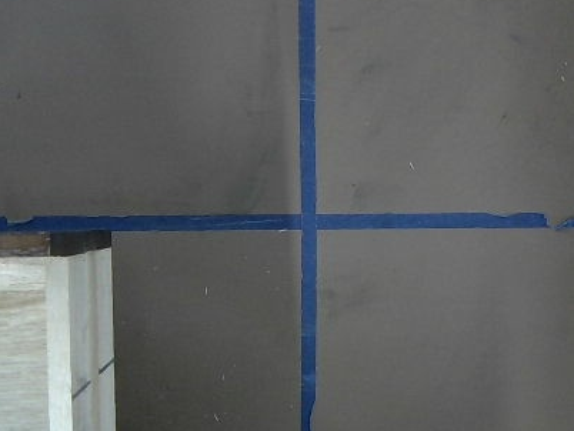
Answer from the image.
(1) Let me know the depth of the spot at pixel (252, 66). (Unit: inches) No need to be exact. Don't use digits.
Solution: Sixteen inches
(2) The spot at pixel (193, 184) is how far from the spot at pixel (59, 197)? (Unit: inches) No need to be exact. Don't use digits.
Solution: Three inches
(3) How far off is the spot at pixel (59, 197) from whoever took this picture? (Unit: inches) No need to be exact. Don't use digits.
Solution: Sixteen inches
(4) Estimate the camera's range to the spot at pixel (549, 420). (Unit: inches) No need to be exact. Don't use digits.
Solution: Seventeen inches
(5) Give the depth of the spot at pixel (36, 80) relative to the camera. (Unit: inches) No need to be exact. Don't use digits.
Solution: Sixteen inches
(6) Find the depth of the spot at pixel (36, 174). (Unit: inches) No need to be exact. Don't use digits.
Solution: Sixteen inches
